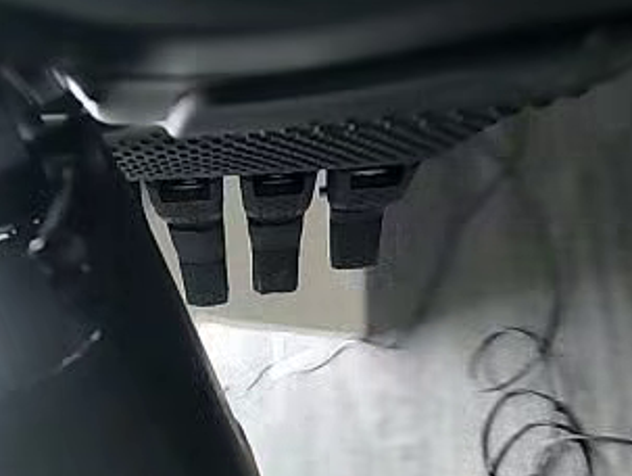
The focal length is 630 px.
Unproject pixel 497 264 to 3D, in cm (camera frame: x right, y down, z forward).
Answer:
(29.0, 4.9, 110.8)

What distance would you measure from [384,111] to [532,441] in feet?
3.253

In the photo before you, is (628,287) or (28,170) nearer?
(28,170)

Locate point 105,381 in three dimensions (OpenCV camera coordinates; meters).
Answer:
(-0.023, 0.015, 0.064)

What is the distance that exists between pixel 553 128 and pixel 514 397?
0.405 m

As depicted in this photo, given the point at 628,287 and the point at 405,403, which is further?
the point at 405,403

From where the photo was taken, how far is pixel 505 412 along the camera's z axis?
3.342 ft

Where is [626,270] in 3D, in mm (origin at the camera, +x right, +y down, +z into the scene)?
(384, 48, 885)

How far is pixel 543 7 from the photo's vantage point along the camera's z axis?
62mm

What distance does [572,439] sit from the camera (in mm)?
897

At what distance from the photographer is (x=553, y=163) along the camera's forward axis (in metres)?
1.036

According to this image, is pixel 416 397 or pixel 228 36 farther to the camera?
pixel 416 397

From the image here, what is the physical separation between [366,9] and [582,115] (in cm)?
102.1

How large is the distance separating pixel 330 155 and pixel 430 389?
3.827 ft

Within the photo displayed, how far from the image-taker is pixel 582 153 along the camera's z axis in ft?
3.251

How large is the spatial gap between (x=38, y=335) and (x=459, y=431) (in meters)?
1.127

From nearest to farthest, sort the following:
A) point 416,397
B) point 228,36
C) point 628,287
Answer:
point 228,36 → point 628,287 → point 416,397

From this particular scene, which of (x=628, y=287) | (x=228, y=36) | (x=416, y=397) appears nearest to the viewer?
(x=228, y=36)

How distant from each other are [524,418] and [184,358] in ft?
3.275

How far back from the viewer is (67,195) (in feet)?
0.210

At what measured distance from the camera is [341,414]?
1489 millimetres

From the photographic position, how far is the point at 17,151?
0.196 ft

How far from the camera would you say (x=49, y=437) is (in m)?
0.062
